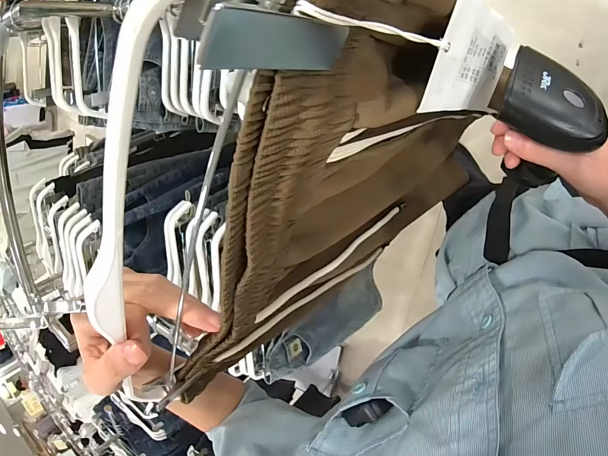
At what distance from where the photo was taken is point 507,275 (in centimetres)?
35.6

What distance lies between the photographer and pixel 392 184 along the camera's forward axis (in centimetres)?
35.6

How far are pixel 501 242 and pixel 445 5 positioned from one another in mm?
345

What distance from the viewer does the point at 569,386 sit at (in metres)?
0.17

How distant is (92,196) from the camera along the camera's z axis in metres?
0.67

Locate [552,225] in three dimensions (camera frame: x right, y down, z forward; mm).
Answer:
(288, 3, 371)

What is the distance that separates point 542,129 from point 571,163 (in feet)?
0.16

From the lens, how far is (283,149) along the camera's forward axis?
155 mm

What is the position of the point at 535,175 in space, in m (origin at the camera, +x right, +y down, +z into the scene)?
(0.216, -0.046, 0.301)

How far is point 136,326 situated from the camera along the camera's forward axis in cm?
21.3

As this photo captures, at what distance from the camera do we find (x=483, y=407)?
0.20 m

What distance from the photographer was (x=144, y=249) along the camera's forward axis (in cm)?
73.0

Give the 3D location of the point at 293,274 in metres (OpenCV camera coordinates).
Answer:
(-0.009, 0.036, 0.294)

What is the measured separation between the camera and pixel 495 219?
438 millimetres
